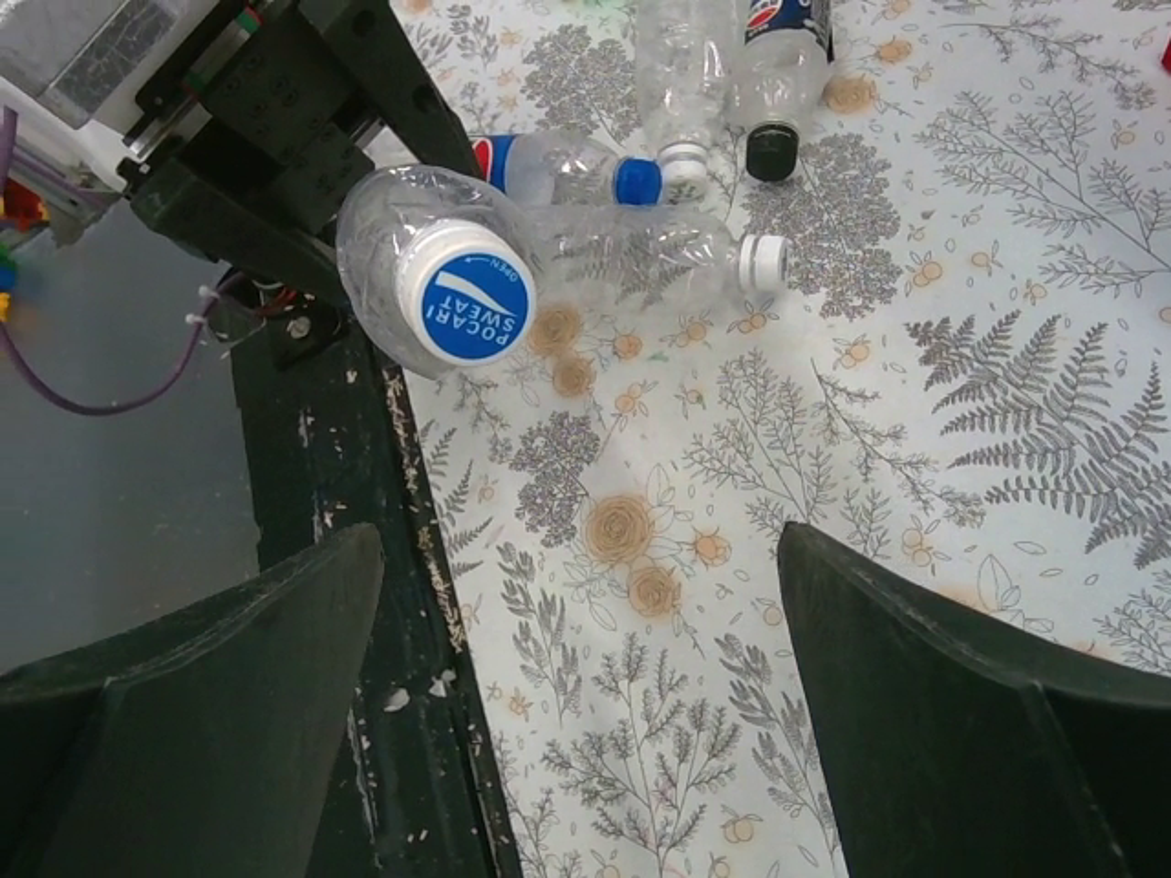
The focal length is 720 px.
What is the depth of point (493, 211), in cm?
20.1
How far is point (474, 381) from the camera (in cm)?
48.4
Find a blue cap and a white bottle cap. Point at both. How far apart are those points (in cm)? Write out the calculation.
Blue cap: at (635, 178), depth ≈ 43.6 cm
White bottle cap: at (465, 288), depth ≈ 15.7 cm
Difference across the image ≈ 14.1 cm
Depth difference = 43.6 - 15.7 = 27.9 cm
Straight-line distance = √(difference across the image² + depth difference²) = √(14.1² + 27.9²) = 31.3 cm
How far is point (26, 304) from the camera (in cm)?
76.8
